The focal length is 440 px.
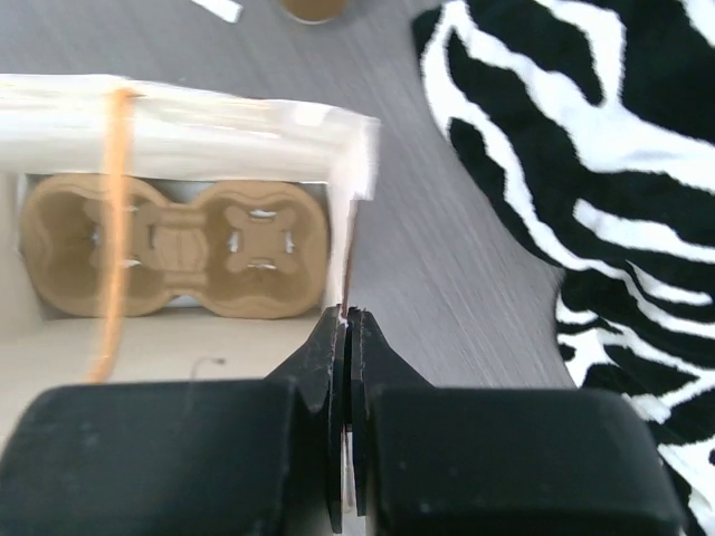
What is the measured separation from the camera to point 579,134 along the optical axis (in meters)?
0.321

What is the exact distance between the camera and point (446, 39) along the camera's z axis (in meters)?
0.376

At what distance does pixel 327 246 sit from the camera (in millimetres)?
331

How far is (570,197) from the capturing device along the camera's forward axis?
352 millimetres

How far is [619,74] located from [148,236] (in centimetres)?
35.3

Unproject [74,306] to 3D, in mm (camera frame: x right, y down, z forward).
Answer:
(-216, 29, 328)

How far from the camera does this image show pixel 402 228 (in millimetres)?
406

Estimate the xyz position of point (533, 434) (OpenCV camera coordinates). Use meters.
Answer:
(0.013, 0.013, 0.033)

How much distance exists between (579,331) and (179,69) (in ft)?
1.405

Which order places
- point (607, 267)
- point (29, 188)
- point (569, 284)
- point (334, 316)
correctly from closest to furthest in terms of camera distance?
point (334, 316), point (29, 188), point (607, 267), point (569, 284)

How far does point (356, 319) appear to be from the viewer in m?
0.130

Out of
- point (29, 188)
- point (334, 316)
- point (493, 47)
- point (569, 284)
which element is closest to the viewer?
point (334, 316)

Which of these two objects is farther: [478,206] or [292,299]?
[478,206]

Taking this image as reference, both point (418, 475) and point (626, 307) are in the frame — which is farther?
point (626, 307)

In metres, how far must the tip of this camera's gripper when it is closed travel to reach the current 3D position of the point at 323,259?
0.188

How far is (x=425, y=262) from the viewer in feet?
1.357

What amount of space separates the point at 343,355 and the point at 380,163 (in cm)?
31.8

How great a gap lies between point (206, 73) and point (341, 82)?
0.113 metres

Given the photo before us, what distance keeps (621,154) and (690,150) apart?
39 mm

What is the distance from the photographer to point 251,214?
339mm

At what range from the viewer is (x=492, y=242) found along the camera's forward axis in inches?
16.66

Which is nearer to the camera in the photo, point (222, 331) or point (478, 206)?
point (222, 331)

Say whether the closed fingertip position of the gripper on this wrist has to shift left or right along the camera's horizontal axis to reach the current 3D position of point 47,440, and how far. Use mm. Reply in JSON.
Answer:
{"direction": "left", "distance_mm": 20}

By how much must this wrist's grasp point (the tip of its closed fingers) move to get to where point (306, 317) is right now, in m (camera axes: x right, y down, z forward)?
(-0.039, 0.022, 0.200)

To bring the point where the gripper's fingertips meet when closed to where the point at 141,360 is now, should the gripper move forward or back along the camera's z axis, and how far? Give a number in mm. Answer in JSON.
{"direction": "forward", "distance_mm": 143}

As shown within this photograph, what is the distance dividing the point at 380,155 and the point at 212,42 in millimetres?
168

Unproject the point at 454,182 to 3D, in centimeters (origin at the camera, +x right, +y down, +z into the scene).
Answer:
(8.9, -8.0, 41.0)
